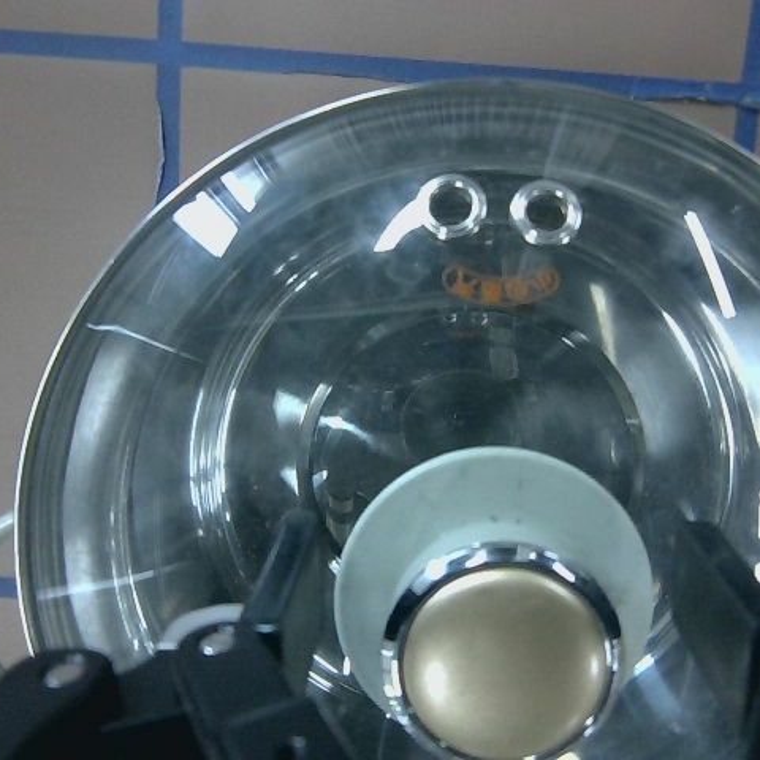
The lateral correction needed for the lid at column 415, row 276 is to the left.
